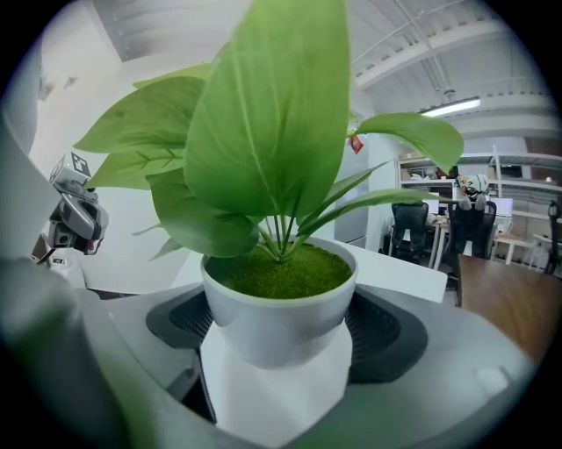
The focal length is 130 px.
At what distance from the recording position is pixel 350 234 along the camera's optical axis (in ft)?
2.865

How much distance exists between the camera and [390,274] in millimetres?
252

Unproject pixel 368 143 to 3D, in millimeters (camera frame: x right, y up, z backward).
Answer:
(1166, 1036, -1392)

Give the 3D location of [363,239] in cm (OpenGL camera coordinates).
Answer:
(68.8, -14.0, -97.8)

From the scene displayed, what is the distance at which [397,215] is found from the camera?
144.7 cm

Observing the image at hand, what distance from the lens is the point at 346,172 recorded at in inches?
29.98

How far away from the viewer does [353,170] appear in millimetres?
800

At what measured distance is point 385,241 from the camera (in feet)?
6.378

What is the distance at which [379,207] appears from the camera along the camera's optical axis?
1643mm

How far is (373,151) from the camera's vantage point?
144.8 centimetres

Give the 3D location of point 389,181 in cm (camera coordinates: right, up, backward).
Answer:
(197.0, 74.4, -191.6)

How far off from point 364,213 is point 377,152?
1.272 metres

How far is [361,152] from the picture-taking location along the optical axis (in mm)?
832
